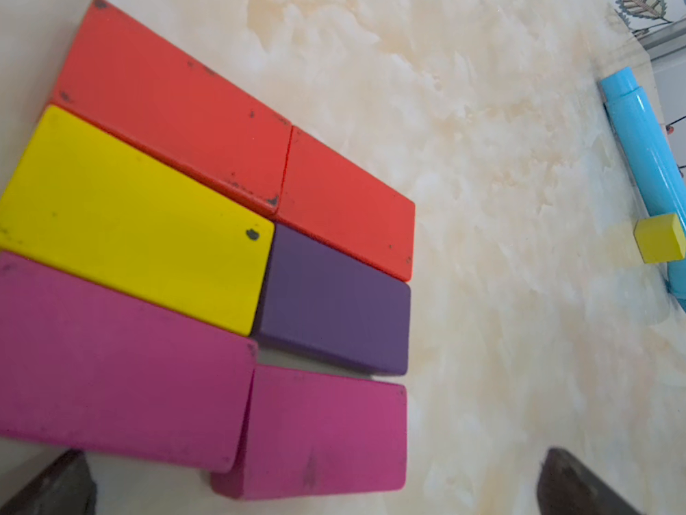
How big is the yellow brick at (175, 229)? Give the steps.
Actual span ≈ 5.9 cm
Edges: (13, 176), (266, 259)
Apparent span = √((266 − 13)² + (259 − 176)²) = 266 px
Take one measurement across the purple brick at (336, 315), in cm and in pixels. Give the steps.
Actual span ≈ 3.0 cm
Edges: (324, 360), (352, 258)
Apparent span = √((352 − 324)² + (360 − 258)²) = 106 px
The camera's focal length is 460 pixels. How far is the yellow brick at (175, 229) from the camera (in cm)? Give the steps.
Distance = focal length × actual span / apparent span = 460 × 5.9 / 266 = 10.2 cm
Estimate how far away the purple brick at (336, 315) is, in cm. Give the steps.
Distance = focal length × actual span / apparent span = 460 × 3.0 / 106 = 13.0 cm
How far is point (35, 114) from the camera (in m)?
0.106
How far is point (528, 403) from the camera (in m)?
0.225
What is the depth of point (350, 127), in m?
0.181
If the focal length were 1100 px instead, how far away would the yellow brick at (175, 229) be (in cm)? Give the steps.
Distance = focal length × actual span / apparent span = 1100 × 5.9 / 266 = 24.4 cm
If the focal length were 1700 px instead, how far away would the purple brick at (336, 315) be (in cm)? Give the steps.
Distance = focal length × actual span / apparent span = 1700 × 3.0 / 106 = 48.1 cm
